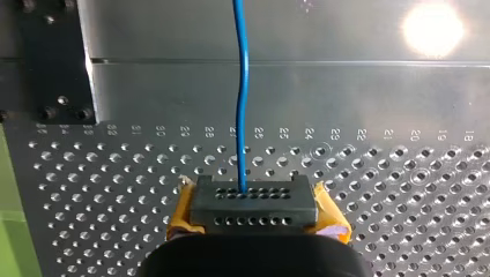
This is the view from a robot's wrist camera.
Estimate depth: the spot at x=108, y=121. Tell me briefly. Answer: Somewhere near 28 centimeters.
Estimate depth: the spot at x=262, y=86. Tell me briefly. Answer: Somewhere near 26 centimeters.
Estimate depth: the spot at x=450, y=21. Tell me briefly. Answer: Somewhere near 24 centimeters.
Estimate depth: the spot at x=321, y=111. Tell me briefly. Answer: Somewhere near 27 centimeters.
Estimate depth: the spot at x=348, y=72. Tell me briefly. Answer: Somewhere near 26 centimeters.
Estimate depth: the spot at x=64, y=97. Tell me briefly. Answer: Somewhere near 27 centimeters.
What's the distance to the spot at x=262, y=40 from the camera position? Tell me briefly. Answer: Roughly 25 centimeters.
how far the spot at x=64, y=97 from the spot at x=262, y=40
Tell me briefly. Answer: Estimated: 16 centimeters.
